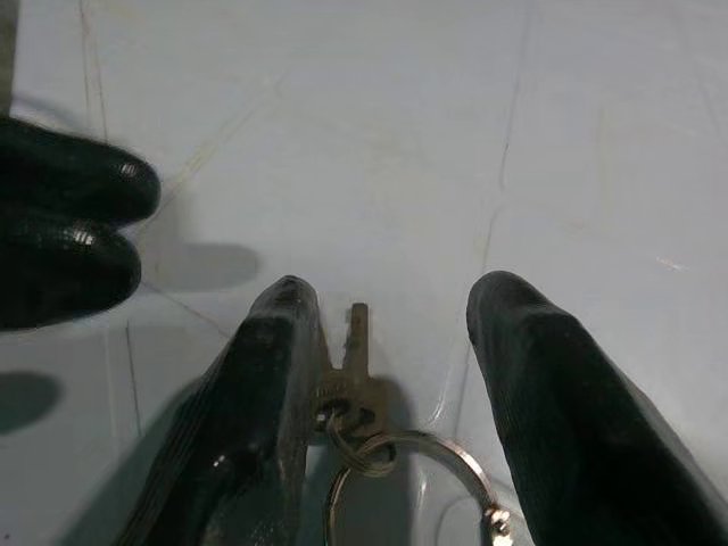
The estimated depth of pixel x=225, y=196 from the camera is 152mm.
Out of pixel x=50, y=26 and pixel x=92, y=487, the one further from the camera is pixel x=50, y=26.
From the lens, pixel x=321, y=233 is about 150mm away.
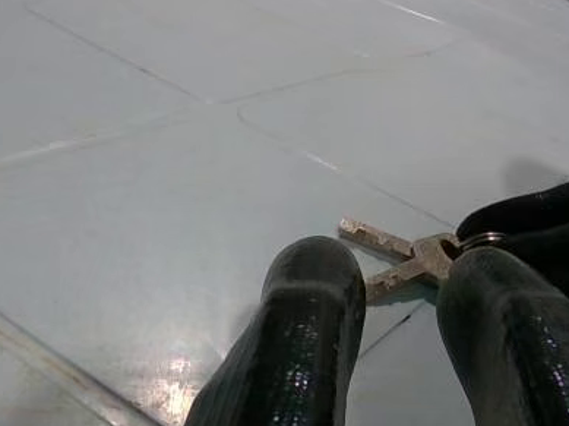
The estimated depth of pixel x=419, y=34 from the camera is 355mm.
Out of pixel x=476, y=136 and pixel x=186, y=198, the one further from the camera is pixel x=476, y=136.
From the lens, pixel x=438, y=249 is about 164mm away.
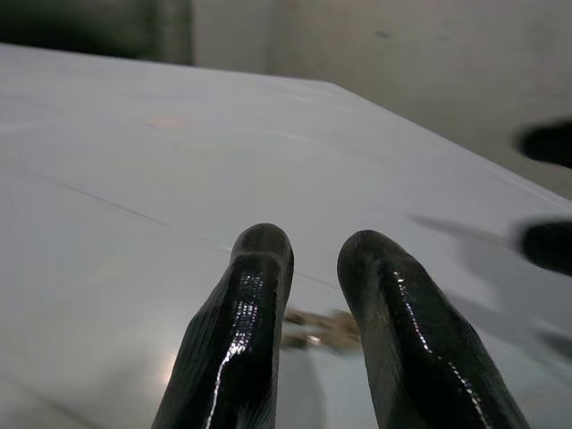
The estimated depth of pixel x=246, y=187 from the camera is 244mm.
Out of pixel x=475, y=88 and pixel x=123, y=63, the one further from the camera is pixel x=475, y=88.
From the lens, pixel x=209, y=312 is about 65mm away.
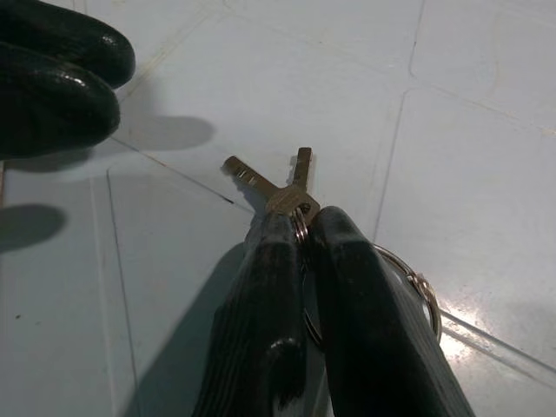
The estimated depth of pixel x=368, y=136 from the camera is 139mm.
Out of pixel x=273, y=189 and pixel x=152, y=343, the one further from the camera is pixel x=273, y=189.
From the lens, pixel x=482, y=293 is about 106mm away.
